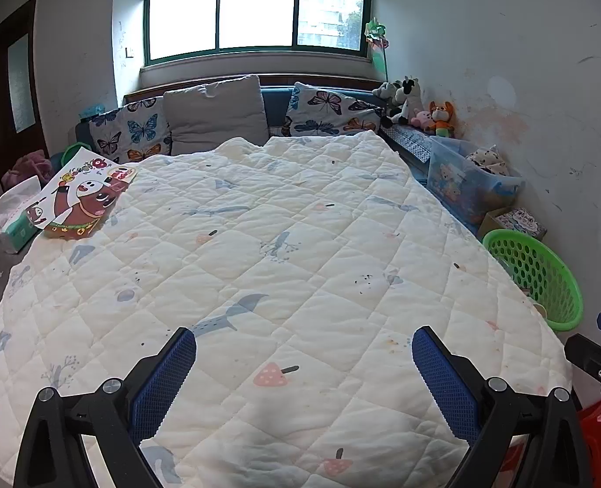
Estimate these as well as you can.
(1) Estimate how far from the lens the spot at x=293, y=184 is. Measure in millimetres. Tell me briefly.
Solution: The spot at x=293, y=184 is at a depth of 473 mm.
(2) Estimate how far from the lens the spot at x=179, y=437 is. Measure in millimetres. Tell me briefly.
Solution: The spot at x=179, y=437 is at a depth of 152 mm.
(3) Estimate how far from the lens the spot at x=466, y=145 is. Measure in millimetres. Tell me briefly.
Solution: The spot at x=466, y=145 is at a depth of 1143 mm.
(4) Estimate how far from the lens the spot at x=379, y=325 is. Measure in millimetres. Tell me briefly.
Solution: The spot at x=379, y=325 is at a depth of 247 mm.
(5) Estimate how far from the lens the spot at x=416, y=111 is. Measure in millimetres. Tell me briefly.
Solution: The spot at x=416, y=111 is at a depth of 1439 mm.
